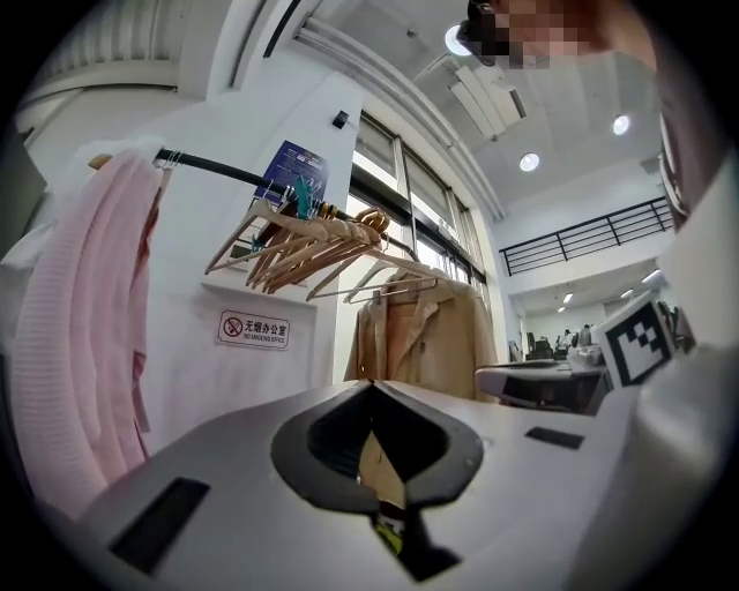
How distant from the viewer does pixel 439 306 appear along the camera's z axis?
48.4 centimetres

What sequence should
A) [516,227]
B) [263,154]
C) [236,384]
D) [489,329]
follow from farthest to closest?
[516,227] → [263,154] → [236,384] → [489,329]

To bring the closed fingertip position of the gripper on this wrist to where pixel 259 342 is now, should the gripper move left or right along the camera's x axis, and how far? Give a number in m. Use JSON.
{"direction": "left", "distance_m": 0.400}

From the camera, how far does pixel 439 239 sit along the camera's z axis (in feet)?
7.110

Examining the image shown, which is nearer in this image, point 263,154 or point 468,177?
point 263,154

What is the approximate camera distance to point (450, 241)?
7.665ft

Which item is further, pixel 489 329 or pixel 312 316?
pixel 312 316

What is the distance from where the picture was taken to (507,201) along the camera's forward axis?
152.31 inches

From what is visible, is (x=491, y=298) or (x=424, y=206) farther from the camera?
(x=491, y=298)

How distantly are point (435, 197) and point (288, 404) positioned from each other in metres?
3.751

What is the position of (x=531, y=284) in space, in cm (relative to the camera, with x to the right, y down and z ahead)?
(380.2, -24.4, 321.2)

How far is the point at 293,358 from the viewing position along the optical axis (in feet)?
2.005

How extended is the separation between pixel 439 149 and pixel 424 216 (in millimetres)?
2130

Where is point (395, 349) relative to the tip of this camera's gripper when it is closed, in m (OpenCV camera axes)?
(0.075, 0.120, 0.427)

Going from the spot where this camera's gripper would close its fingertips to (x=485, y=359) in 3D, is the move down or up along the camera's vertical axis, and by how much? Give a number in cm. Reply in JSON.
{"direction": "down", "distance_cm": 9.9}

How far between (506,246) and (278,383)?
5.222 metres

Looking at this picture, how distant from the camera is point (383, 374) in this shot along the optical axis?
1.588ft

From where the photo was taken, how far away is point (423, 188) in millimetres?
2729

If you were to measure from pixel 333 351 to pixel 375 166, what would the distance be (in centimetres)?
247.6

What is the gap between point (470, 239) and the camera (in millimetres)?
3501

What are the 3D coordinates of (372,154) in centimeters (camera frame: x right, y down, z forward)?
(4.5, -208.1, 216.0)

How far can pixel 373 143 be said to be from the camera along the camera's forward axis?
2274mm

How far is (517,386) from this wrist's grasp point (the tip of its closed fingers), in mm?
130

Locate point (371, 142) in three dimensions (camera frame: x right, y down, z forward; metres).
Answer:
(0.030, -2.429, 2.252)

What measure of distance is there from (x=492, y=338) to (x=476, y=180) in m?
4.596

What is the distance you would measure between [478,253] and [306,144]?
3.838 m

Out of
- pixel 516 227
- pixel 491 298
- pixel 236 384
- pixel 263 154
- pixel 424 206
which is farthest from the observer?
pixel 516 227
